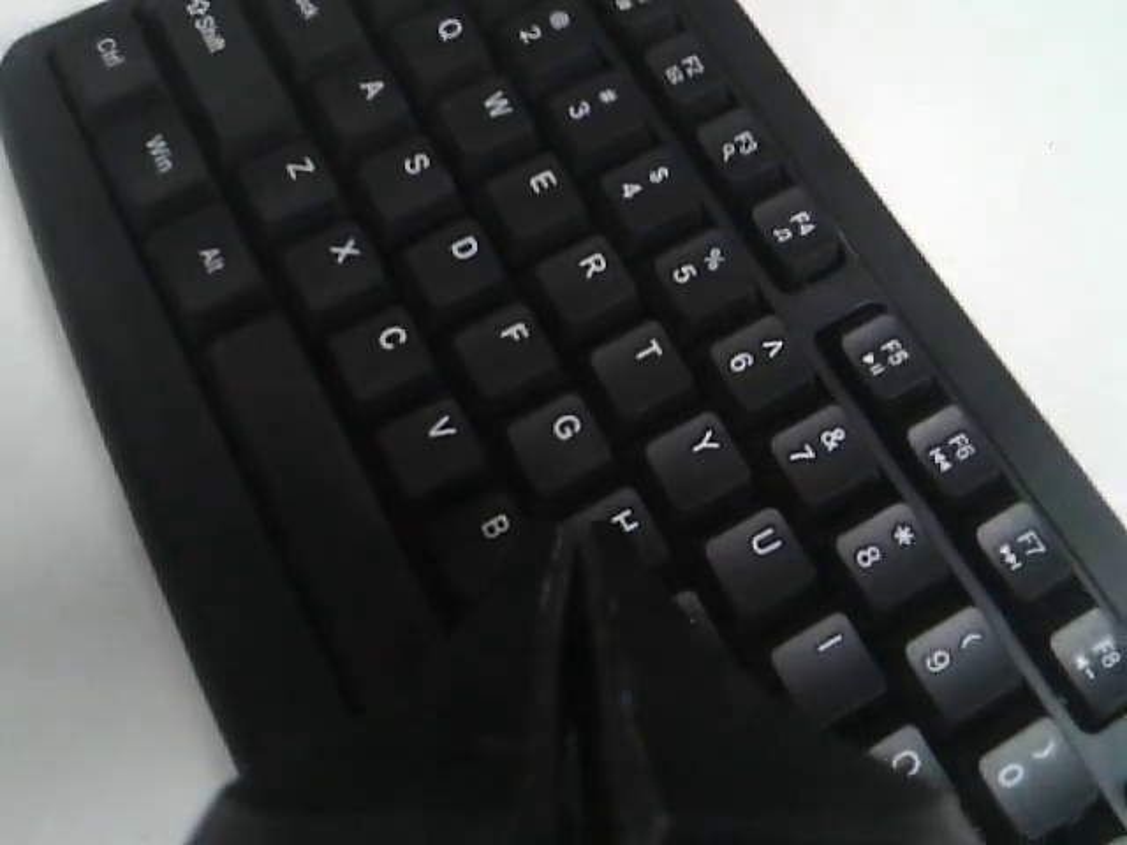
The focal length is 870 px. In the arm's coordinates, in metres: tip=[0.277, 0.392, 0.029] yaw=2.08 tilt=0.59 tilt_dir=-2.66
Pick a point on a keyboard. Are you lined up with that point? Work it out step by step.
Keyboard: pixel (419, 277)
Spot straight below the gripper: (567, 628)
Error right in the picture ≈ -0.027 m
Error up in the picture ≈ 0.060 m
Picture right, in the arm's axes = (cos(yaw), sin(yaw)) = (cos(2.08), sin(2.08)) = (-0.487, 0.873)
Picture up, in the arm's axes = (-sin(yaw), cos(yaw)) = (-0.873, -0.487)
Move = error right × picture right + error up × picture up = -0.027 × (-0.487, 0.873) + 0.060 × (-0.873, -0.487) = (-0.039, -0.053) m
Goal = tip + move = (0.277, 0.392) + (-0.039, -0.053) = (0.238, 0.339) m
Distance to move = √((-0.039)² + (-0.053)²) = 0.066 m
Lined up (within 0.02 m)? 0.066 ≥ 0.02, so no
